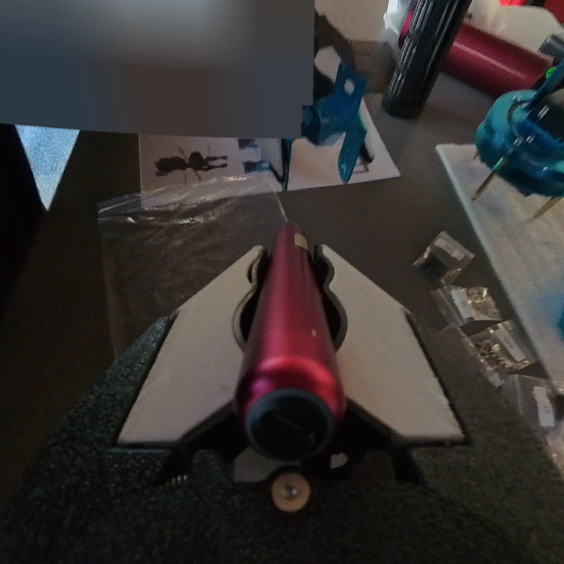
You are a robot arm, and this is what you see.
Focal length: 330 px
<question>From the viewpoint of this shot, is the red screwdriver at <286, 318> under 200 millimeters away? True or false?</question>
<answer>True</answer>
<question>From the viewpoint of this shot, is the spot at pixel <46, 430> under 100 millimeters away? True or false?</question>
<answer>False</answer>
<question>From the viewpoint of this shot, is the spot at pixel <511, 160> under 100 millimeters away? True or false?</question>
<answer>False</answer>
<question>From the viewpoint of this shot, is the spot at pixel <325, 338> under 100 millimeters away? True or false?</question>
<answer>True</answer>
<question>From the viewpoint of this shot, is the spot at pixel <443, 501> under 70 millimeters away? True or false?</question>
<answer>True</answer>
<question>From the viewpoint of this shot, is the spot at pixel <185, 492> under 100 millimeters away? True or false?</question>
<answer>True</answer>
